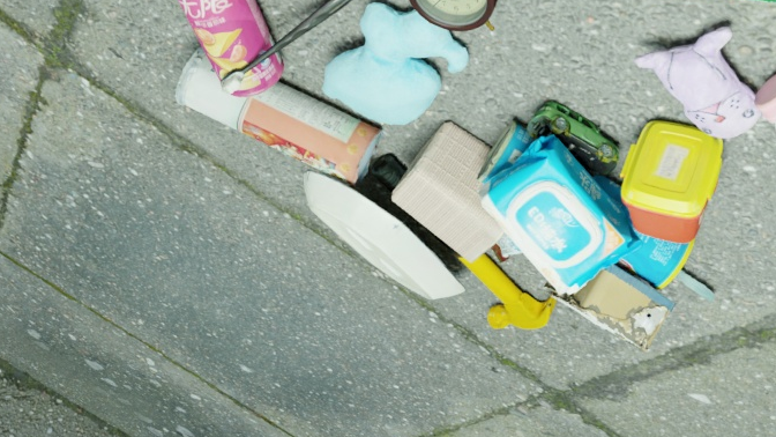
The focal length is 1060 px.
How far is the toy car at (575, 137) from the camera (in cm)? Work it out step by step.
Edge pixels: (534, 112), (618, 161)
Physical span parallel to the image plane: about 9.1 cm
Span in the image = sqrt((618 - 534)^2 + (161 - 112)^2) = 97 px
Distance = focal length * physical span / span in the image = 1060 * 9.1 / 97 = 99.4 cm
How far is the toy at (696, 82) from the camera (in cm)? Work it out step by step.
Edge pixels: (702, 34), (739, 135)
Physical span parallel to the image plane: about 8.8 cm
Span in the image = sqrt((739 - 702)^2 + (135 - 34)^2) = 108 px
Distance = focal length * physical span / span in the image = 1060 * 8.8 / 108 = 86.4 cm
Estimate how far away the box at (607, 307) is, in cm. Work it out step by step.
Edge pixels: (555, 295), (648, 348)
Physical span parallel to the image plane: about 11.1 cm
Span in the image = sqrt((648 - 555)^2 + (348 - 295)^2) = 107 px
Distance = focal length * physical span / span in the image = 1060 * 11.1 / 107 = 110.0 cm
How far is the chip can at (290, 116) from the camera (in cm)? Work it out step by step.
Edge pixels: (183, 68), (371, 158)
Physical span parallel to the image plane: about 22.4 cm
Span in the image = sqrt((371 - 183)^2 + (158 - 68)^2) = 208 px
Distance = focal length * physical span / span in the image = 1060 * 22.4 / 208 = 114.2 cm
